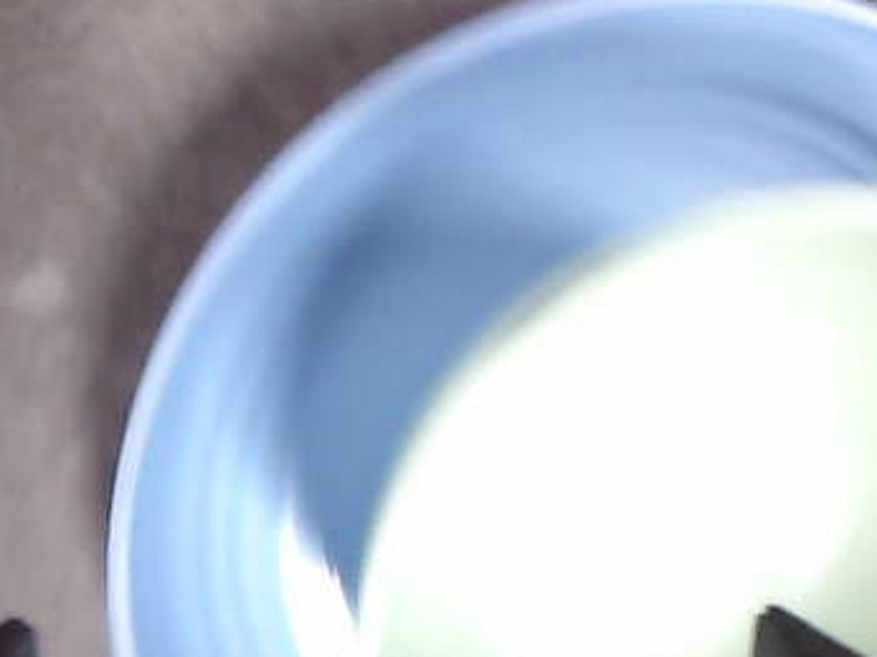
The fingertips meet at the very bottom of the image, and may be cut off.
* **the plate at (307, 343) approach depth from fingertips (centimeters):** 8.9
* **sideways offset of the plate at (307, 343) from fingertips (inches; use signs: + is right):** -0.7
